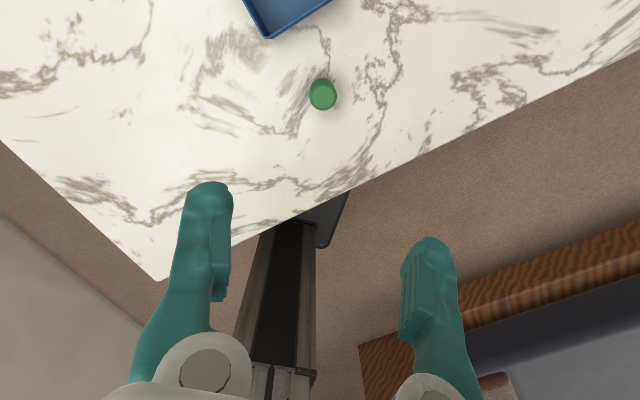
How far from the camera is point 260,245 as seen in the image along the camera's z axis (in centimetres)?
106.3

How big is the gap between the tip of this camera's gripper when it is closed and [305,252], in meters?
0.999

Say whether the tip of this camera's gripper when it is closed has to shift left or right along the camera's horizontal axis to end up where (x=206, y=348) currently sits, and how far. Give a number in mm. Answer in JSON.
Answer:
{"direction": "left", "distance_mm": 24}

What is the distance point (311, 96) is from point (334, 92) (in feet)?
0.120

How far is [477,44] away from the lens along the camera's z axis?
1.597 feet

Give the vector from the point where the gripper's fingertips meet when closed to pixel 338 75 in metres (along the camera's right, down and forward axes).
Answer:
(0.031, -0.225, 0.383)

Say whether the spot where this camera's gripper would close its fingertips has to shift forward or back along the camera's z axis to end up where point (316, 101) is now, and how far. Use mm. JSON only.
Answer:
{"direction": "forward", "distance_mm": 345}

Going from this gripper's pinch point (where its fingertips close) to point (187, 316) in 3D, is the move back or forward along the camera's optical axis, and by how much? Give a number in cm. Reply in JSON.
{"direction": "back", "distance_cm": 5.5}

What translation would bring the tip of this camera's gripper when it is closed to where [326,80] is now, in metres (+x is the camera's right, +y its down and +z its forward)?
(0.010, -0.206, 0.357)

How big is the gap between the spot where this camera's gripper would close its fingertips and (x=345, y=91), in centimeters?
44.7

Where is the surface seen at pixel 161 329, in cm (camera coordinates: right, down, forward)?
(-3.4, 2.8, 6.3)

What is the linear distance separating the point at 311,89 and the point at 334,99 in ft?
0.128

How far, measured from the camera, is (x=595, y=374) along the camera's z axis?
1.407 m

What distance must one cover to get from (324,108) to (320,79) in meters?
0.054

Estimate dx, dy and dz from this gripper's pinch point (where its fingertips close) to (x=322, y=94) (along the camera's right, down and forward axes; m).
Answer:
(0.003, -0.178, 0.340)

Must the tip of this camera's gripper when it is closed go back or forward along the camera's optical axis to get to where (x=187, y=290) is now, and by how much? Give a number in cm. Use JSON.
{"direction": "back", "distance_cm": 4.9}

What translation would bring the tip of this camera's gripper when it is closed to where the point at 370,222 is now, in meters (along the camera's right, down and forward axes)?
(0.268, 0.107, 1.459)

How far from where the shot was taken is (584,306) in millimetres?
1371

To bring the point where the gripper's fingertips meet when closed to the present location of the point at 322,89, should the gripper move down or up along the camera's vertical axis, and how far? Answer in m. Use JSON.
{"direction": "up", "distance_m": 0.184}

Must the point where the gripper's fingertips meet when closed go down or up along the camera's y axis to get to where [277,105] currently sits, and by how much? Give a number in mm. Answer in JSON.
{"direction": "up", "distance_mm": 181}
